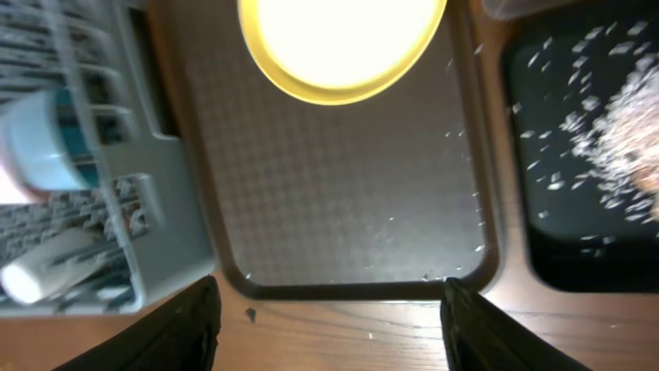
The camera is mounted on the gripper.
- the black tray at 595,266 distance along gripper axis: 13.5 centimetres
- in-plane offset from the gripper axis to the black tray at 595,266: 20.6 centimetres to the right, then 9.2 centimetres down
